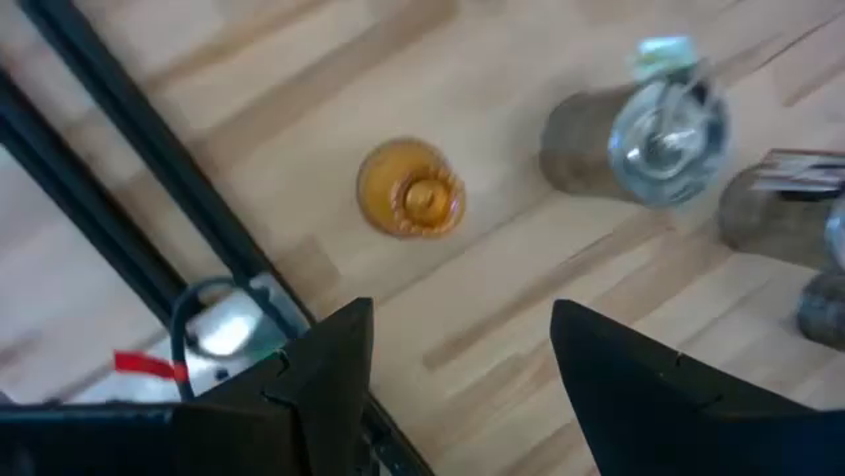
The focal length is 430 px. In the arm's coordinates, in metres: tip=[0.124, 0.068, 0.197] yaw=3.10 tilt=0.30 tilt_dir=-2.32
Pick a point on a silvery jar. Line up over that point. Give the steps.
Silvery jar: pixel (647, 132)
Going straight down, the gripper lands at: (389, 240)
Offset right in the picture ≈ 0.127 m
Offset up in the picture ≈ 0.061 m
Picture right, in the arm's axes = (cos(yaw), sin(yaw)) = (cos(3.10), sin(3.10)) = (-0.999, 0.042)
Picture up, in the arm's axes = (-sin(yaw), cos(yaw)) = (-0.042, -0.999)
Move = offset right × picture right + offset up × picture up = 0.127 × (-0.999, 0.042) + 0.061 × (-0.042, -0.999) = (-0.129, -0.056) m
Goal = tip + move = (0.124, 0.068) + (-0.129, -0.056) = (-0.005, 0.012) m
Length of the move = √((-0.129)² + (-0.056)²) = 0.141 m
Lined up before moving (within 0.02 m)? 0.141 ≥ 0.02, so no
